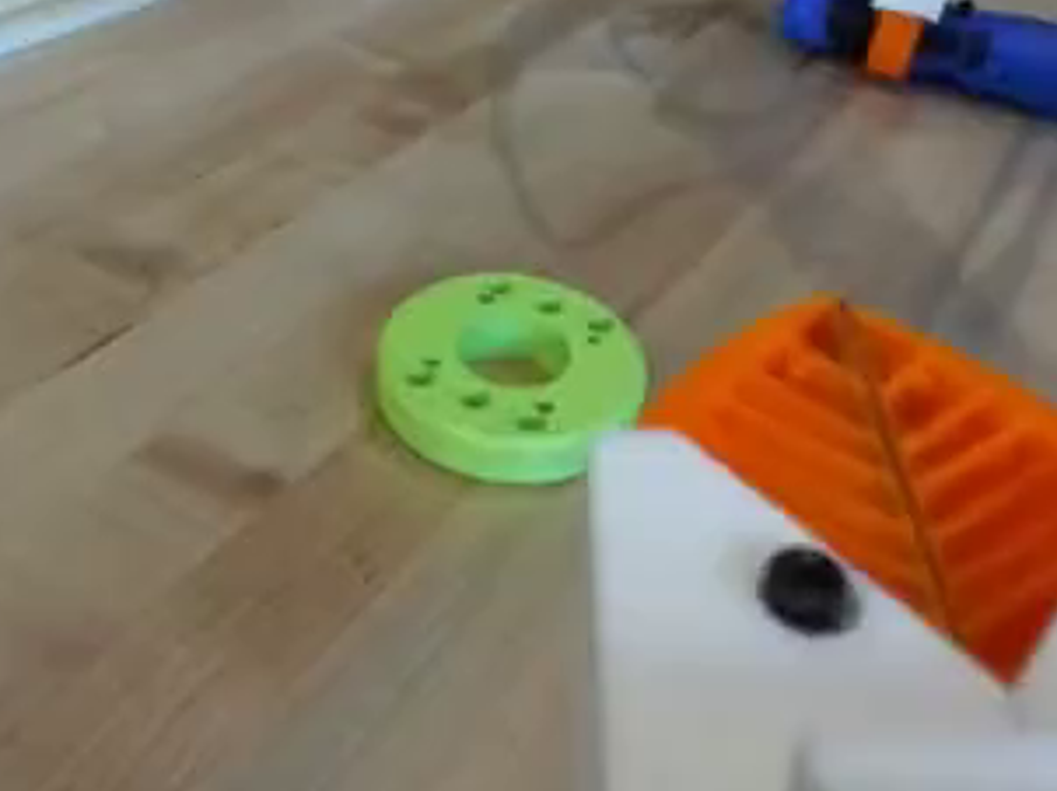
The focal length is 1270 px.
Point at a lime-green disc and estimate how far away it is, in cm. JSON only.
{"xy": [512, 365], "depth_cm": 43.9}
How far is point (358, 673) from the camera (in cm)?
33.9
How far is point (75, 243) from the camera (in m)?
0.480
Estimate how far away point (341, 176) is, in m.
0.539
